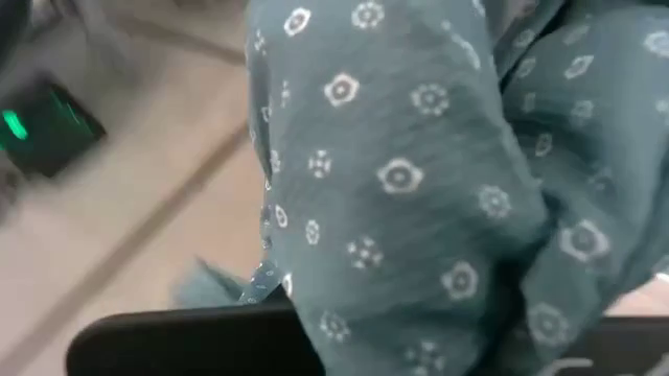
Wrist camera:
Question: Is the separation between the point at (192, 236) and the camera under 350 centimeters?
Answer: Yes

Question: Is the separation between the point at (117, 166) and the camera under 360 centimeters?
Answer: Yes

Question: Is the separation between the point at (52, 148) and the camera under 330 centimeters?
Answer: Yes

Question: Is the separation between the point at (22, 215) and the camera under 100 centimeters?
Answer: No

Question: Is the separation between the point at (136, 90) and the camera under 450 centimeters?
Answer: Yes

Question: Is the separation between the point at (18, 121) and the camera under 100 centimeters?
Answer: No

